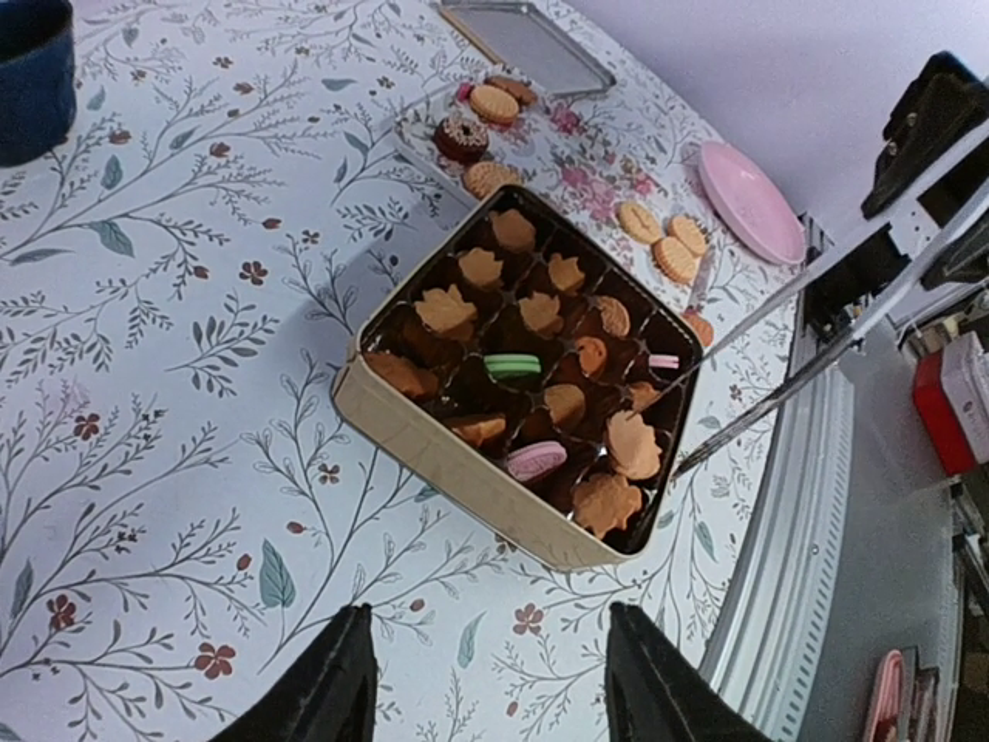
**From the gripper camera's point of view, where exactly is the round golden cookie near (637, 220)? Please answer with x, y, z in millimeters using the axes x right, y down, z forward.**
136, -132, 461

